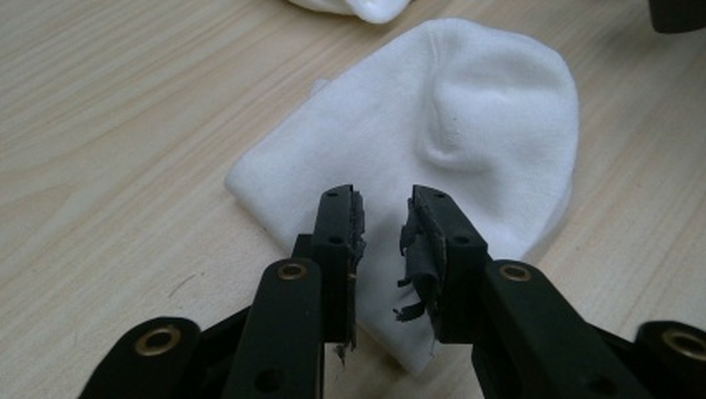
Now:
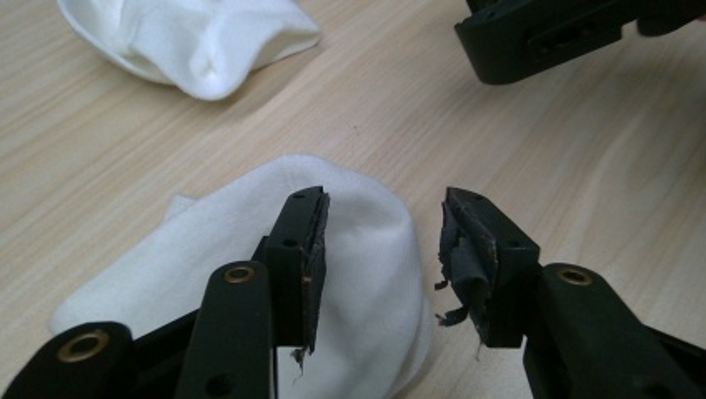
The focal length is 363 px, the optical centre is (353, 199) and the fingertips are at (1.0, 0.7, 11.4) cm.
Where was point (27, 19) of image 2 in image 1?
out of view
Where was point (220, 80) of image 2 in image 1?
[381, 7]
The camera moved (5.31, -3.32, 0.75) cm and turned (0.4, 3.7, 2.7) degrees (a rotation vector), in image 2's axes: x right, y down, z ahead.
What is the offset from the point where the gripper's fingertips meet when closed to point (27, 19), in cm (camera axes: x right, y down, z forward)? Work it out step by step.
Match in image 1: out of view, so can't triangulate
Depth ≈ 17.9 cm
Right of the camera ≈ -16.2 cm
Down from the camera ≈ -9.0 cm
Offset = (right, down, depth) - fingertips = (-16.2, -9.0, 17.9) - (1.0, 0.7, 11.4) = (-17.2, -9.7, 6.5) cm
Between the fingers? no
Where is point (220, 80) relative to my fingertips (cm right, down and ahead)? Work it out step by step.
Match in image 1: (381, 7)
Lens distortion: small
Without the rotation = (381, 7) rotated by (-0.4, -3.7, -2.7) degrees = (348, 10)
Parallax in x = 348 - 220 = 128 px
Pixels from centre = 348 - 353 = -5 px
Depth = (focal length * move right - pixels from centre * move ahead) / parallax = (363 * 5.31 - (-5) * 0.75) / 128 = (1927.53 - (-3.75)) / 128 = 1931.28 / 128 = 15.1 cm
Right of the camera = (x - centre x) * depth / focal length = (220 - 353) * 15.1 / 363 = -5.5 cm
Down from the camera = (y - centre y) * depth / focal length = (80 - 199) * 15.1 / 363 = -5.0 cm
Offset = (right, down, depth) - fingertips = (-5.5, -5.0, 15.1) - (1.0, 0.7, 11.4) = (-6.5, -5.7, 3.7) cm
Between the fingers? no
